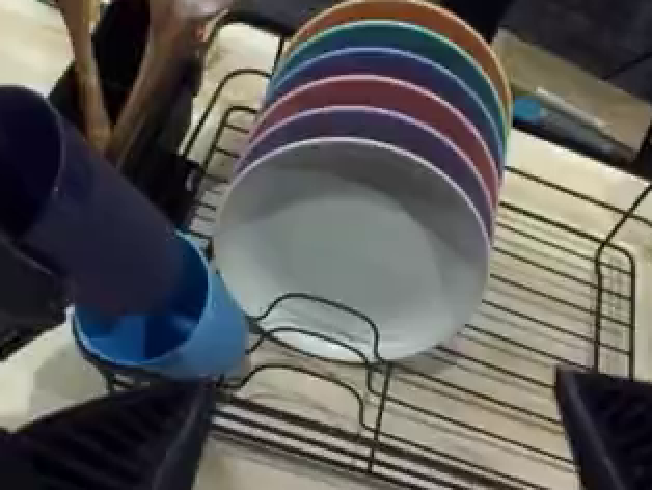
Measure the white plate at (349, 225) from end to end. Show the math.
Physical size ≈ 17.0 cm
Edge pixels: (219, 217), (484, 283)
Size in pixels = √((484 − 219)² + (283 − 217)²) = 273 px
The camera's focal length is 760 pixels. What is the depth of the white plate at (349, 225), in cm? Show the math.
Distance from the camera = focal length × physical size / size in pixels = 760 × 17.0 / 273 = 47.3 cm
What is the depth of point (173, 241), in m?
0.364
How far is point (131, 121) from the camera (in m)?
0.447
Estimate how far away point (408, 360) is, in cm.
55.3
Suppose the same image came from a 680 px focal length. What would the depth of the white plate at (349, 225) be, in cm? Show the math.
Distance from the camera = focal length × physical size / size in pixels = 680 × 17.0 / 273 = 42.3 cm
